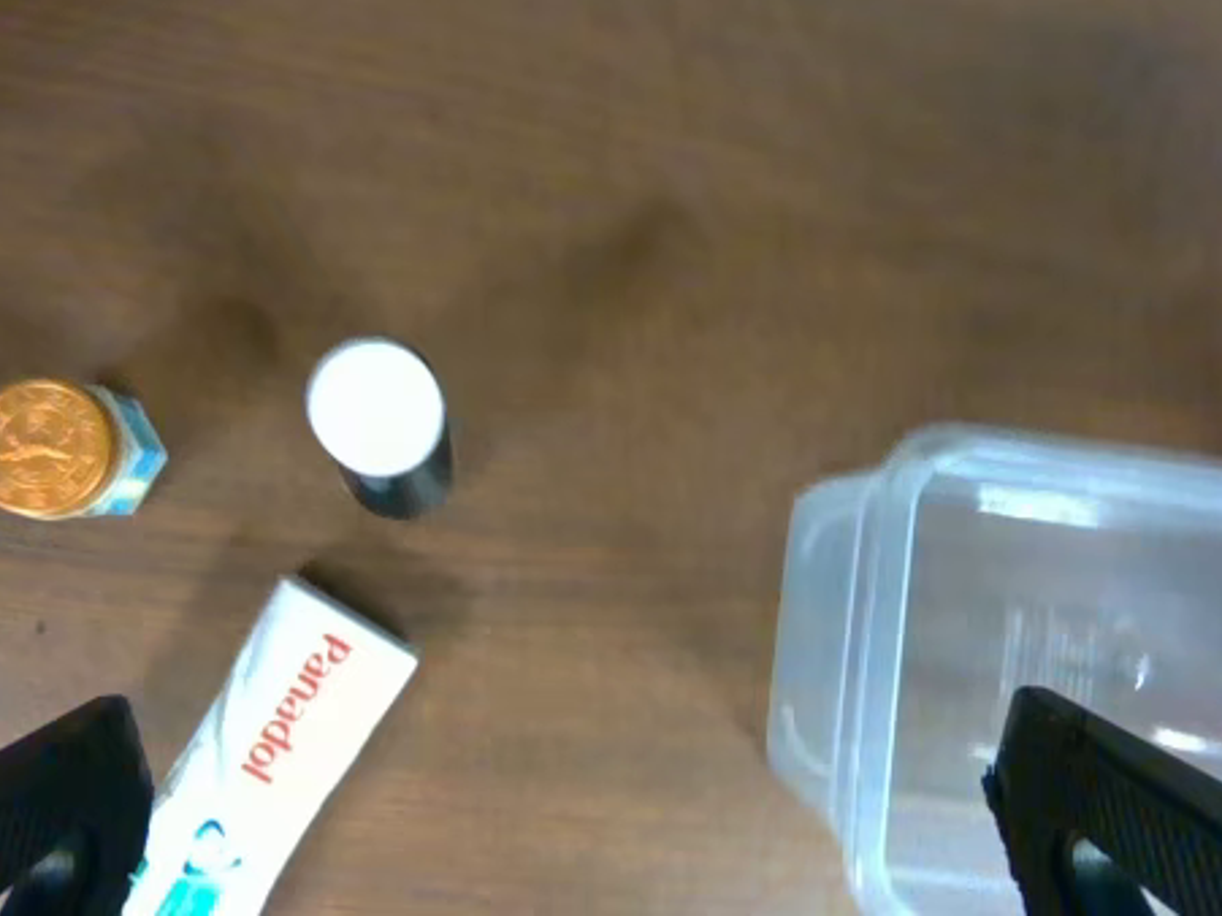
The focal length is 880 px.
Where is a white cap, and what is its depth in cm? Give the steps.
Location: (375, 399)
Edges: (307, 407), (443, 407)
Size in pixels = 443 - 307 = 136 px
Actual size ~ 3.1 cm
Depth = focal length * actual size / size in pixels = 880 * 3.1 / 136 = 20.1 cm
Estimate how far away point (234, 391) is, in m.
0.306
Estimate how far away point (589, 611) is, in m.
0.315
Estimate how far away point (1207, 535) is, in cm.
35.2
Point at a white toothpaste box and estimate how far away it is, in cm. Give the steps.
Location: (321, 673)
Edges: (196, 737), (317, 808)
Size in pixels = sqrt((317 - 196)**2 + (808 - 737)**2) = 140 px
Actual size ~ 4.3 cm
Depth = focal length * actual size / size in pixels = 880 * 4.3 / 140 = 27.0 cm
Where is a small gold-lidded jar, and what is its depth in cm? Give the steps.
Location: (69, 456)
Edges: (66, 383), (66, 516)
Size in pixels = 516 - 383 = 133 px
Actual size ~ 3.8 cm
Depth = focal length * actual size / size in pixels = 880 * 3.8 / 133 = 25.1 cm
